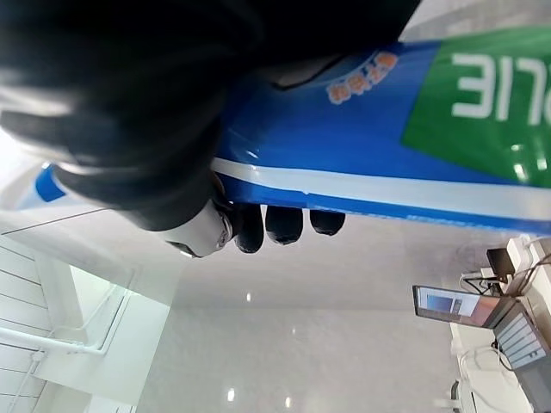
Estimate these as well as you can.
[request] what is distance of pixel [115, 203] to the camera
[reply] about 7.0 cm
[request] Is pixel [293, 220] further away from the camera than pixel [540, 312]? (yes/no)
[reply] no
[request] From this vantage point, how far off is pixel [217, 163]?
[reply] about 9.1 cm
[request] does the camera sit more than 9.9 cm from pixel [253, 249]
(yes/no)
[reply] yes
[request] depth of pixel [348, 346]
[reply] about 128.2 cm
